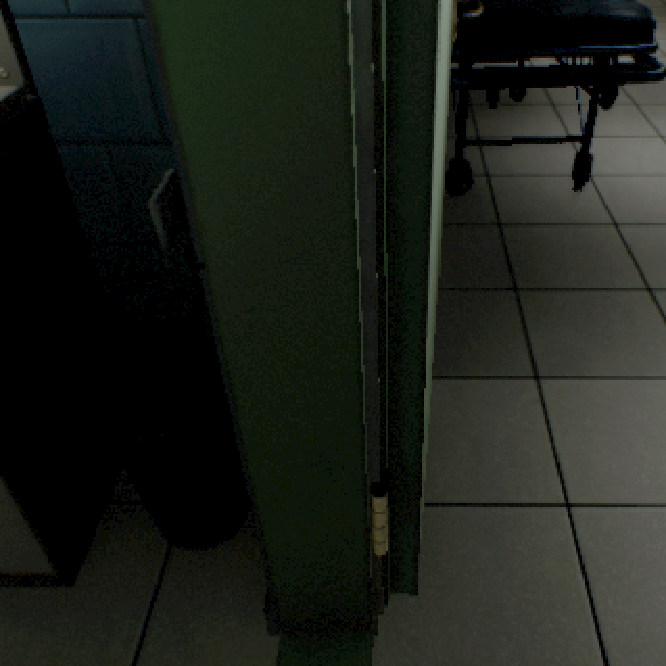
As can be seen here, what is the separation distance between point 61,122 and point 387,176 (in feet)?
2.99

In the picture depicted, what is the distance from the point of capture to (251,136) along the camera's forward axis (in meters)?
0.78

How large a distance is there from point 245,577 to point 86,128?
1066 mm

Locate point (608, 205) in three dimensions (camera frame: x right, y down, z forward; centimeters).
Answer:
(126, -58, 295)

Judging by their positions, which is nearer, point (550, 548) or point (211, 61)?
point (211, 61)

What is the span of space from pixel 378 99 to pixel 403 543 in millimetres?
923

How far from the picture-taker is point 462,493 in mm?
1732

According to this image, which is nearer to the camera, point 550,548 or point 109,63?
point 109,63

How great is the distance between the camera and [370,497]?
121 centimetres

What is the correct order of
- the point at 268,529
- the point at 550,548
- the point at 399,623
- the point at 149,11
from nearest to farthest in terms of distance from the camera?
the point at 149,11 → the point at 268,529 → the point at 399,623 → the point at 550,548

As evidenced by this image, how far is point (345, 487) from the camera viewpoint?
1142 millimetres

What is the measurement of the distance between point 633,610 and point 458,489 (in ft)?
1.66

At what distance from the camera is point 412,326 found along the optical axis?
40.4 inches

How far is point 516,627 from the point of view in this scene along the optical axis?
1431 millimetres

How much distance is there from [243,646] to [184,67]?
3.94ft

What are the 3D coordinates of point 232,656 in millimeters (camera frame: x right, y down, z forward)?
(-208, 695, 1436)

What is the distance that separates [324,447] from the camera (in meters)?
1.08

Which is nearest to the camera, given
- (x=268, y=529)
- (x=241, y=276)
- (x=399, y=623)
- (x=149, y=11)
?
(x=149, y=11)

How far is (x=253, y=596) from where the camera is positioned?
1.55 meters

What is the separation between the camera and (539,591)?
4.90 ft

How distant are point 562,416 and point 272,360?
4.08 ft

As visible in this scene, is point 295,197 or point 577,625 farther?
point 577,625

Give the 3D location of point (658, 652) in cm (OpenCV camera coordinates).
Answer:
(70, 69, 136)
